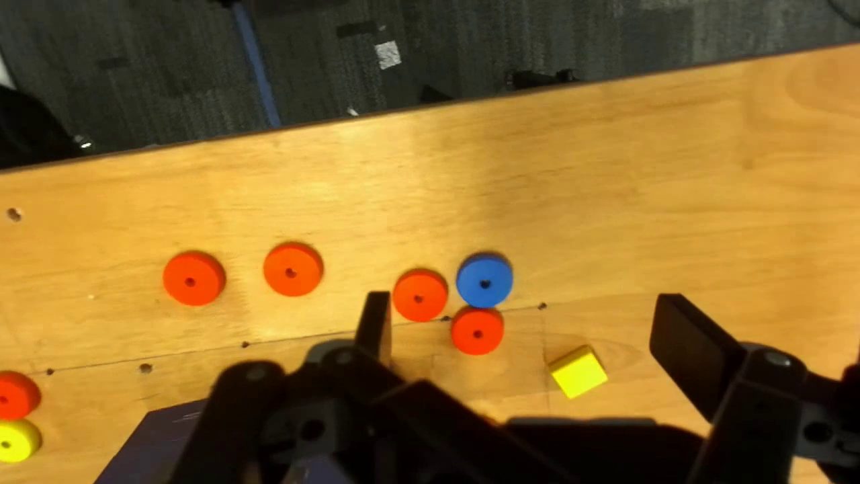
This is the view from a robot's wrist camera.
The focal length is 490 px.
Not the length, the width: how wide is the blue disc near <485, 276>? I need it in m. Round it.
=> around 0.04 metres
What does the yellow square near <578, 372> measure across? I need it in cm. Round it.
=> around 3 centimetres
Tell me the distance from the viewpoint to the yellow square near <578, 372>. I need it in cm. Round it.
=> around 36 centimetres
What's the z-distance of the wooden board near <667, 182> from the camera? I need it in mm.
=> around 312 millimetres
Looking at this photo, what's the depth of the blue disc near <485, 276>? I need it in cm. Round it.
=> around 33 centimetres
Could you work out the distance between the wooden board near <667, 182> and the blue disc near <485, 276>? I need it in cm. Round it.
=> around 13 centimetres
